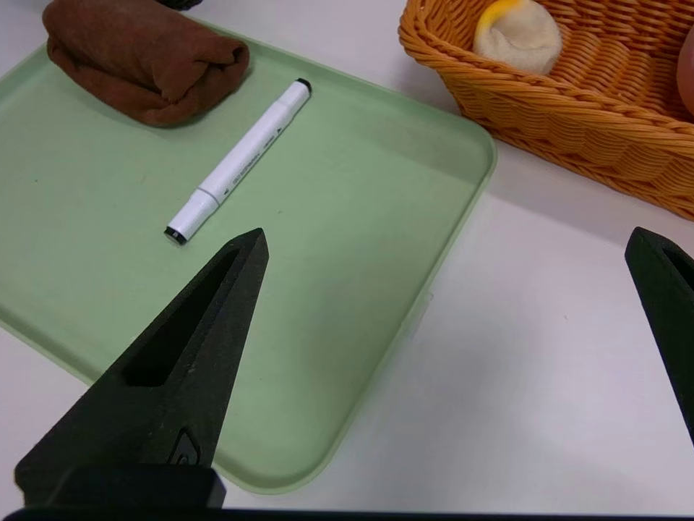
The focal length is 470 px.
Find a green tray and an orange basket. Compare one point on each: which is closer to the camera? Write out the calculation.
Green tray: pixel (69, 181), depth ≈ 33.2 cm
Orange basket: pixel (598, 116), depth ≈ 23.9 cm
Depths: 23.9 < 33.2
Closer: orange basket
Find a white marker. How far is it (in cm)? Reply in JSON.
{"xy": [245, 154], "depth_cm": 32.0}
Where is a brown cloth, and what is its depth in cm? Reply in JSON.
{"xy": [152, 62], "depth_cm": 30.9}
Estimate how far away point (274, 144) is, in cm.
34.1
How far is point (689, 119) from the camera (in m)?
0.327
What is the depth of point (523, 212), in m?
0.314
